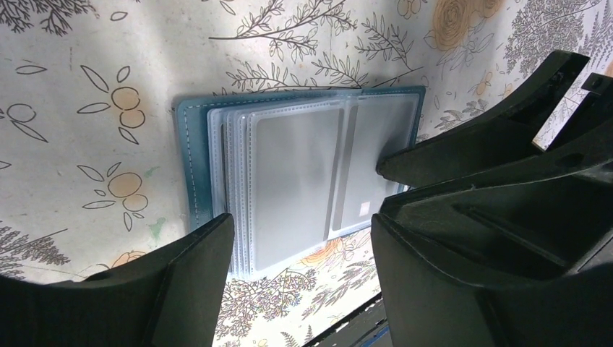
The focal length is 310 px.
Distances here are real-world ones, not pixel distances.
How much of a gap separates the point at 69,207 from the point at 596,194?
212 millimetres

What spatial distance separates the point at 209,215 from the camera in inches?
6.16

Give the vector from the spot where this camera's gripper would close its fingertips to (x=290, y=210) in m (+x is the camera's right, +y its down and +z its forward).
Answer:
(-0.008, 0.000, 0.022)

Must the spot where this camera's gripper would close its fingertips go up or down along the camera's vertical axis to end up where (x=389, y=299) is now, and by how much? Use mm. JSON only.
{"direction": "down", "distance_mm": 28}

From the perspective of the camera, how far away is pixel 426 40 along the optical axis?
0.639ft

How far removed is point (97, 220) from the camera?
13.1 centimetres

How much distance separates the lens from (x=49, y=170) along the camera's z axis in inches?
4.51

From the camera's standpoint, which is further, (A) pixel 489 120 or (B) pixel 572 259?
(A) pixel 489 120

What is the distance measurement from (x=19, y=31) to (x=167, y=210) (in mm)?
83

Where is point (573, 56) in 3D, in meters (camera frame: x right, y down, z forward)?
(0.138, -0.062, 0.160)

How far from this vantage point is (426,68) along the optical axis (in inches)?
8.07

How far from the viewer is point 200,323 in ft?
0.33

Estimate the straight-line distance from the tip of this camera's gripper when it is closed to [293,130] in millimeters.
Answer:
42

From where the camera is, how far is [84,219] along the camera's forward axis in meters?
0.13

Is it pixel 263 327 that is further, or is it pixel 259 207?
pixel 263 327

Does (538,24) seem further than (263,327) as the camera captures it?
Yes

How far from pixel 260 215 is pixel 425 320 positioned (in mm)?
97

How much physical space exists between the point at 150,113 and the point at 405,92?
14.8 centimetres

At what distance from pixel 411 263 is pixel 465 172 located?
12.5 cm

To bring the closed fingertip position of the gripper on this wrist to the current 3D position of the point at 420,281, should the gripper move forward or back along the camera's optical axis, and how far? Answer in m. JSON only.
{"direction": "back", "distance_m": 0.063}

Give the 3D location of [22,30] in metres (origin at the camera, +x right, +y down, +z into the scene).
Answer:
(-0.089, -0.045, 0.096)

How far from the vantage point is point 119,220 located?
136 mm

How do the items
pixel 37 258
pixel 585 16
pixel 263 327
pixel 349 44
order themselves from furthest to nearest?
pixel 585 16 → pixel 263 327 → pixel 349 44 → pixel 37 258

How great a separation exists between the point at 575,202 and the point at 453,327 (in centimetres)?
10.4

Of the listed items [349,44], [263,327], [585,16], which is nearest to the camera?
[349,44]

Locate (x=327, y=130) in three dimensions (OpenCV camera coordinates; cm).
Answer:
(1.0, -2.5, 16.8)

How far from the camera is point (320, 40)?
15.4 cm
